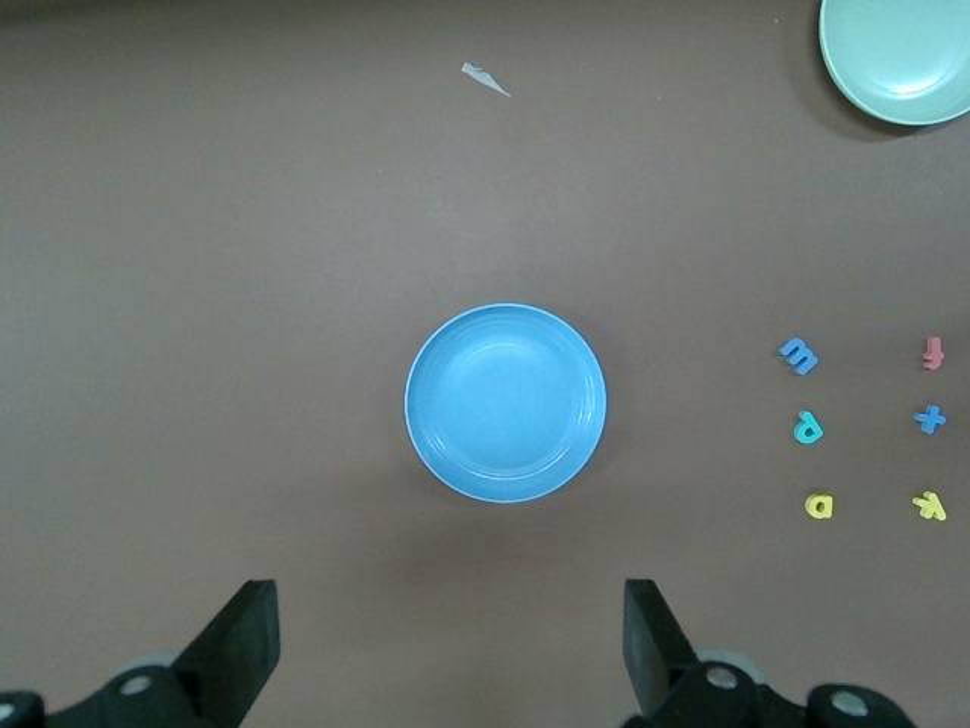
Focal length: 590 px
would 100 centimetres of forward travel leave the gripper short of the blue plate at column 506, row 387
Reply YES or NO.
NO
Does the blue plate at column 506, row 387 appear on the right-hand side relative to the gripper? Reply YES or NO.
YES
